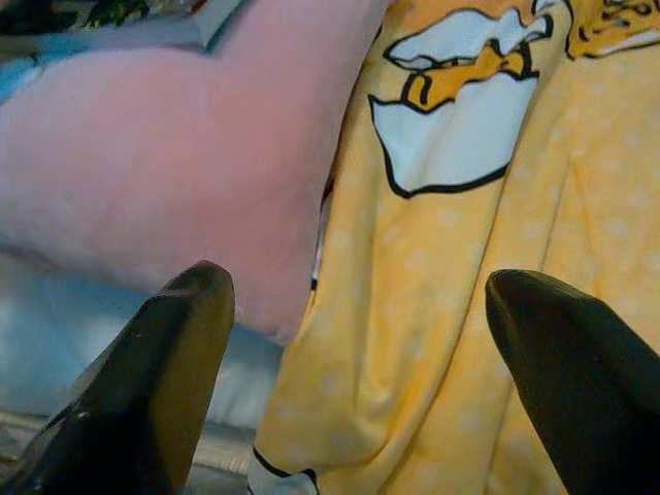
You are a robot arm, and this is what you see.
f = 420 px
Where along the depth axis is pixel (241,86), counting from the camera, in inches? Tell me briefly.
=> The camera's distance to pixel (241,86) comes out to 8 inches.
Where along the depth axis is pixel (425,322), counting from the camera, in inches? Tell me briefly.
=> The camera's distance to pixel (425,322) comes out to 8 inches.
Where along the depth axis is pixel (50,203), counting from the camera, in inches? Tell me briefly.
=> The camera's distance to pixel (50,203) comes out to 7 inches.
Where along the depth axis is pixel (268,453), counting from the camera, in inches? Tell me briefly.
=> The camera's distance to pixel (268,453) comes out to 8 inches.
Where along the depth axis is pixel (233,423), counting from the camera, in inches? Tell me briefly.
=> The camera's distance to pixel (233,423) comes out to 10 inches.
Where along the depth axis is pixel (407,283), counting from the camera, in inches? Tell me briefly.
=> The camera's distance to pixel (407,283) comes out to 8 inches.
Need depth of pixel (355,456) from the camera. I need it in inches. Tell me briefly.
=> The camera depth at pixel (355,456) is 7 inches.
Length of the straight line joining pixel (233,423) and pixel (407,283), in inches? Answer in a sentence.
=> Pixel (407,283) lies at a distance from pixel (233,423) of about 5 inches.
